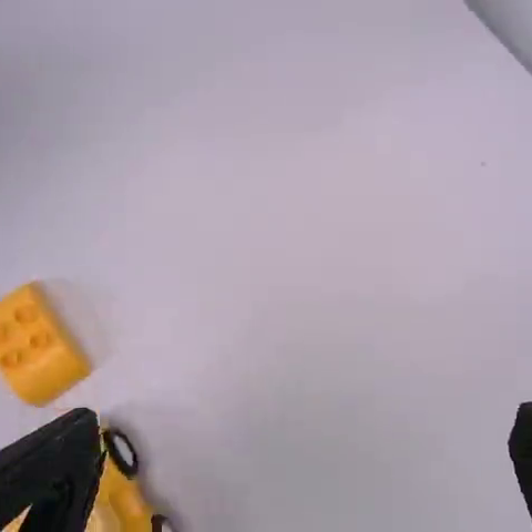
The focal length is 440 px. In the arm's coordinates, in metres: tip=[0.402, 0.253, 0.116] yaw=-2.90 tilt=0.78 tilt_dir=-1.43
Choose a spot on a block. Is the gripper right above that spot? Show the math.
Block: pixel (41, 362)
Where the gripper would land: (280, 423)
Error right in the picture ≈ -0.122 m
Error up in the picture ≈ 0.029 m
Picture right, in the arm's axes = (cos(yaw), sin(yaw)) = (cos(-2.90), sin(-2.90)) = (-0.971, -0.239)
Picture up, in the arm's axes = (-sin(yaw), cos(yaw)) = (0.239, -0.971)
Move = error right × picture right + error up × picture up = -0.122 × (-0.971, -0.239) + 0.029 × (0.239, -0.971) = (0.125, 0.001) m
New position = tip + move = (0.402, 0.253) + (0.125, 0.001) = (0.527, 0.254) m
Length of the move = √(0.125² + 0.001²) = 0.125 m
Lined up (within 0.02 m)? 0.125 ≥ 0.02, so no
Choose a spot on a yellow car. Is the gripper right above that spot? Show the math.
Yellow car: pixel (122, 510)
Where the gripper would land: (280, 423)
Error right in the picture ≈ -0.073 m
Error up in the picture ≈ -0.039 m
Picture right, in the arm's axes = (cos(yaw), sin(yaw)) = (cos(-2.90), sin(-2.90)) = (-0.971, -0.239)
Picture up, in the arm's axes = (-sin(yaw), cos(yaw)) = (0.239, -0.971)
Move = error right × picture right + error up × picture up = -0.073 × (-0.971, -0.239) + (-0.039) × (0.239, -0.971) = (0.062, 0.055) m
New position = tip + move = (0.402, 0.253) + (0.062, 0.055) = (0.464, 0.308) m
Length of the move = √(0.062² + 0.055²) = 0.083 m
Lined up (within 0.02 m)? 0.083 ≥ 0.02, so no
